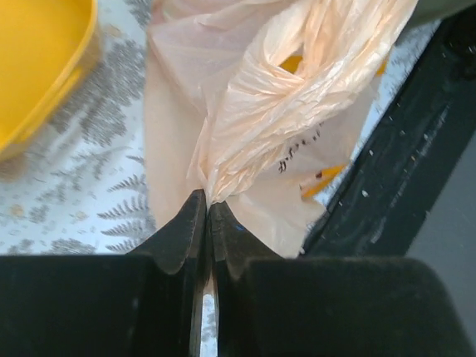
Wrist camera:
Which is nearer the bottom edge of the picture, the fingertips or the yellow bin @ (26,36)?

the fingertips

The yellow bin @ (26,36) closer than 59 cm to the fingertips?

yes

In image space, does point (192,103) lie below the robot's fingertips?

no

